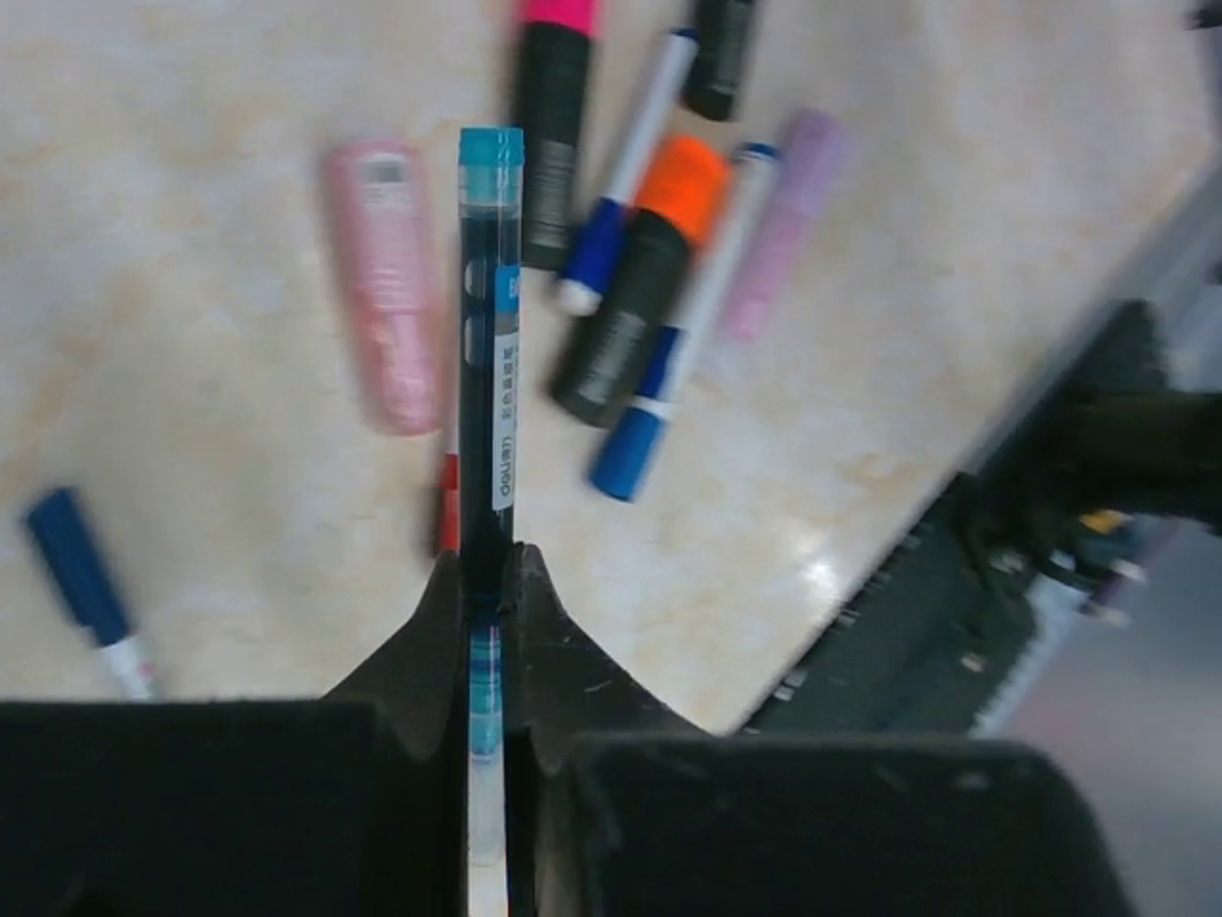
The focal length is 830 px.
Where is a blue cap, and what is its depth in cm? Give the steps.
Position in the image: (56, 526)
Edges: (44, 496), (107, 643)
Size in the image = sqrt((107 - 44)^2 + (643 - 496)^2) = 160 px
Real size ≈ 4.1 cm
Depth = focal length * real size / size in the image = 830 * 4.1 / 160 = 21.3 cm
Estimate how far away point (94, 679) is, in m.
0.219
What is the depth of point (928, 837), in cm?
3.1
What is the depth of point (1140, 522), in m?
0.483
